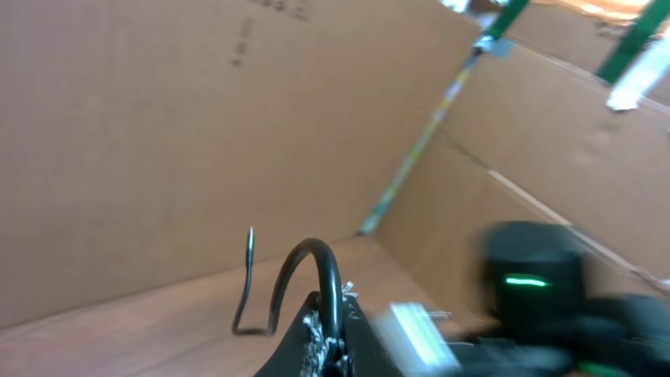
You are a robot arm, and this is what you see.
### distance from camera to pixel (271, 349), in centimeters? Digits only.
73.2

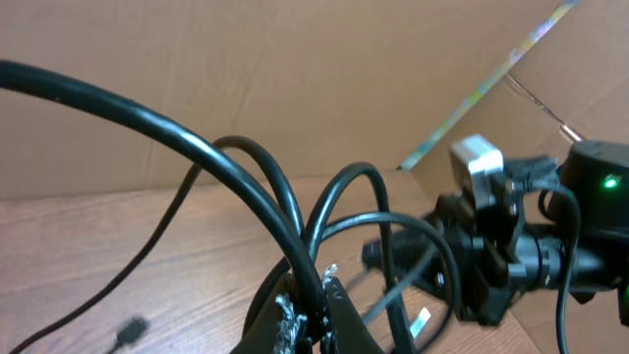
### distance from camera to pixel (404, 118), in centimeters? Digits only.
90.1

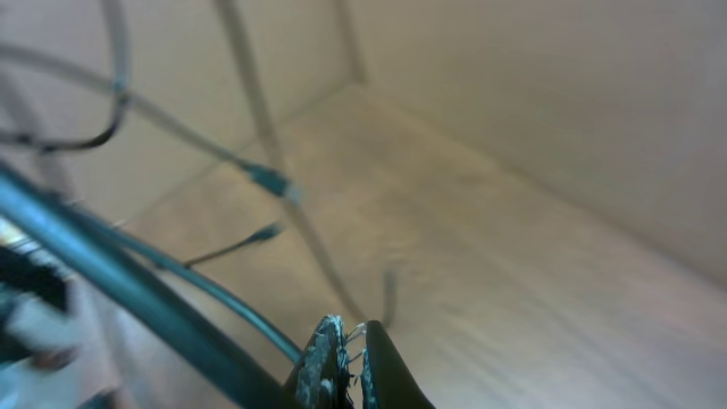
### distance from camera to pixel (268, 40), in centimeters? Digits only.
83.2

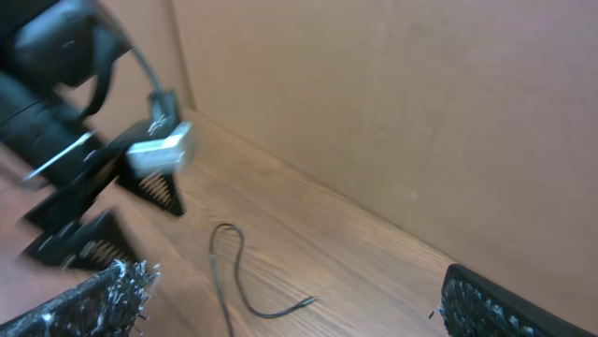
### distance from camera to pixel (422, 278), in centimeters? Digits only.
62.1

